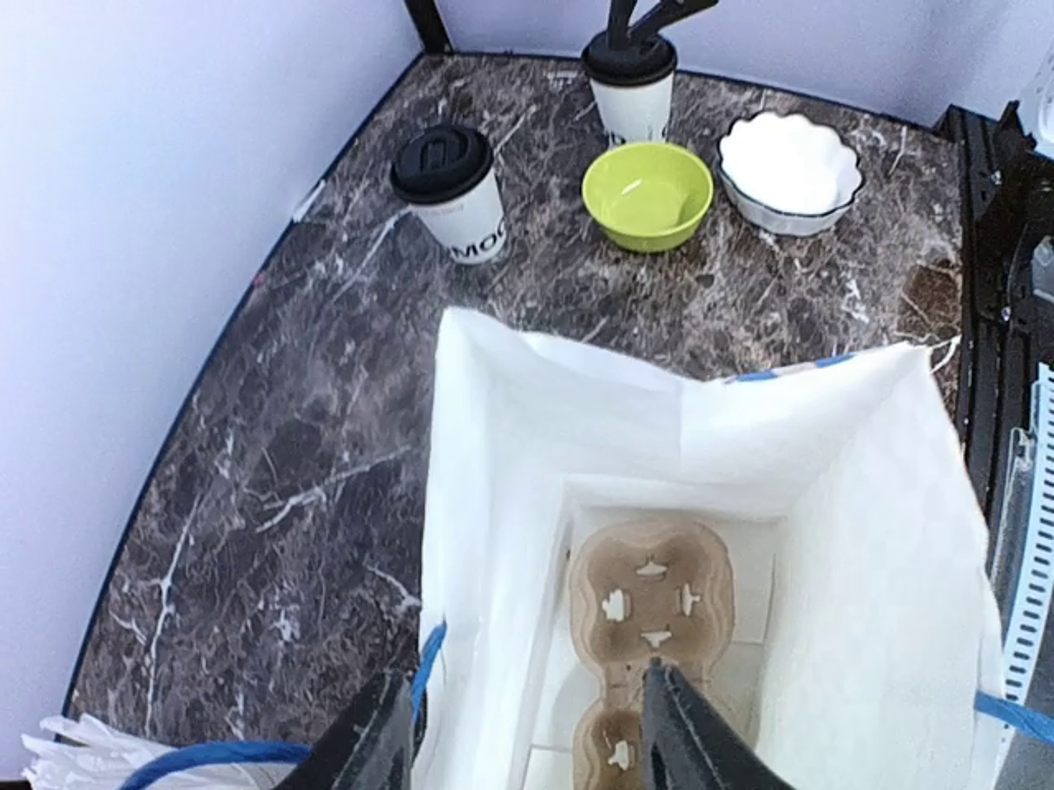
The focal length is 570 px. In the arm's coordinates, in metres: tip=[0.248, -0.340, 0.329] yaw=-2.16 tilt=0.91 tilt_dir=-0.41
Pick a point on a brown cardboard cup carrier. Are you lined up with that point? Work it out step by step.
Brown cardboard cup carrier: pixel (651, 601)
Where the gripper would land if it went straight down: (623, 667)
Gap right in the image ~ 0.020 m
Gap up in the image ~ 0.045 m
Image right, in the arm's axes = (cos(yaw), sin(yaw)) = (cos(-2.16), sin(-2.16)) = (-0.556, -0.831)
Image up, in the arm's axes = (-sin(yaw), cos(yaw)) = (0.831, -0.556)
Move = gap right * image right + gap up * image up = 0.020 * (-0.556, -0.831) + 0.045 * (0.831, -0.556) = (0.026, -0.042) m
Target = tip + move = (0.248, -0.340) + (0.026, -0.042) = (0.274, -0.382) m
Length of the move = sqrt(0.026**2 + (-0.042)**2) = 0.049 m
Lined up (within 0.02 m)? 0.049 >= 0.02, so no
